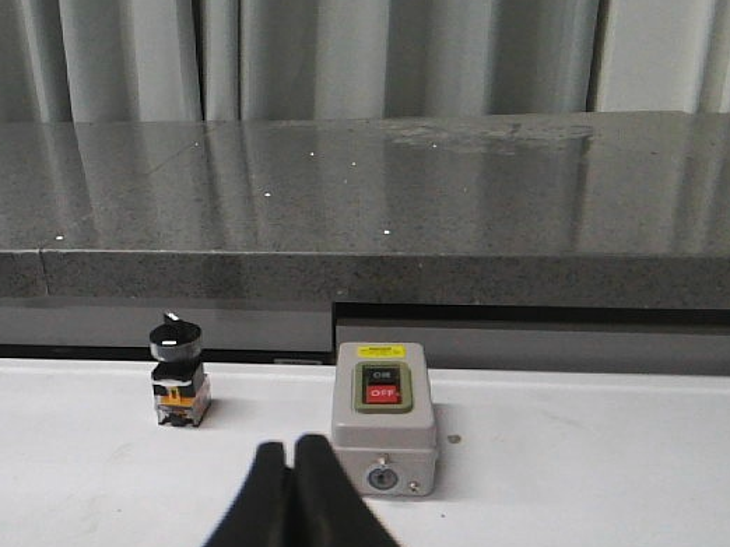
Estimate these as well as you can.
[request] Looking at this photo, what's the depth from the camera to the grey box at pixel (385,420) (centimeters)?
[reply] 37.9
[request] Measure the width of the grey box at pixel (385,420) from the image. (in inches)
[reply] 2.2
